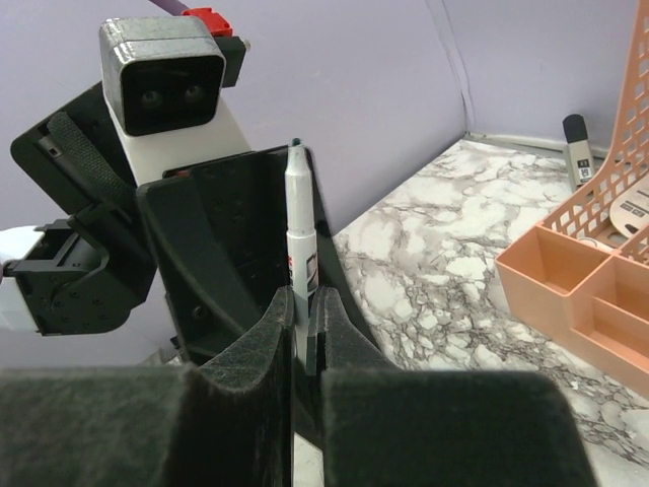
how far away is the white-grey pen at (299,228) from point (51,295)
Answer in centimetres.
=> 21.0 cm
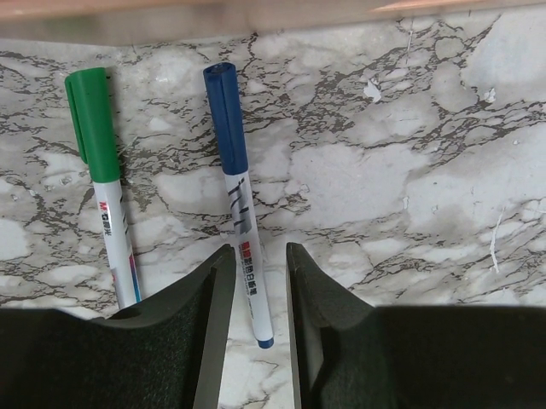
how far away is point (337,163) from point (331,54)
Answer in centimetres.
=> 4.5 cm
